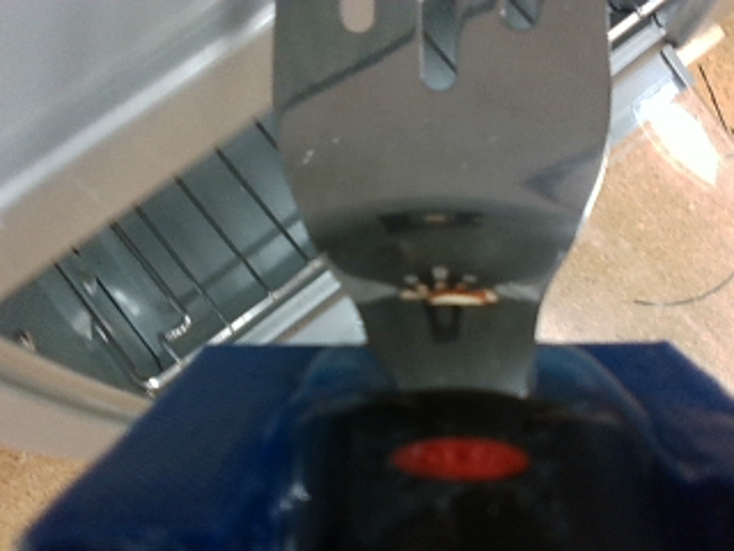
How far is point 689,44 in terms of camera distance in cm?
34.2

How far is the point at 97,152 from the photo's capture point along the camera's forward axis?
14.7 centimetres

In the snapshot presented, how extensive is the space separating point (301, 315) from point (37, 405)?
0.423 ft

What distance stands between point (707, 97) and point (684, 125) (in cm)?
2.4

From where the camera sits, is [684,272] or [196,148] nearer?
[196,148]

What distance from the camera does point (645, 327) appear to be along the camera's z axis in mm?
384

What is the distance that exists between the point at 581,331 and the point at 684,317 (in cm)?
5.7

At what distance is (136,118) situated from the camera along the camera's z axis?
0.482 ft

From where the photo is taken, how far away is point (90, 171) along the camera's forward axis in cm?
14.9

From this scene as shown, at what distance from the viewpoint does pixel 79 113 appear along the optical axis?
5.62 inches

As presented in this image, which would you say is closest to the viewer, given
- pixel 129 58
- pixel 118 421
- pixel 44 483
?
pixel 129 58

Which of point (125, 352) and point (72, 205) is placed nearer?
point (72, 205)

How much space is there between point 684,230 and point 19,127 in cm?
35.1

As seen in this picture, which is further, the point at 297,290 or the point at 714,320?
the point at 714,320

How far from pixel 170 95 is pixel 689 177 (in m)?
0.34

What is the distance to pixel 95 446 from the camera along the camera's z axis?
0.23 metres

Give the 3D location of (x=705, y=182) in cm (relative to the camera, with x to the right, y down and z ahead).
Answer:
(18.5, -5.2, 40.0)

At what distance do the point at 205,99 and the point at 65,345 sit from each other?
0.10 meters

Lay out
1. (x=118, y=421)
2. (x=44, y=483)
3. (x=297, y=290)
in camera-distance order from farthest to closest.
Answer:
(x=44, y=483) → (x=297, y=290) → (x=118, y=421)

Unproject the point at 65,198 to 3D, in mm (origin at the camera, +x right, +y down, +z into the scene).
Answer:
(-66, -16, 150)

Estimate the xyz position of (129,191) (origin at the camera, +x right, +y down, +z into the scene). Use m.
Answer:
(-0.056, -0.019, 0.159)

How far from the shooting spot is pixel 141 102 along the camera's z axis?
0.15 metres

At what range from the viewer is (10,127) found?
5.55 inches
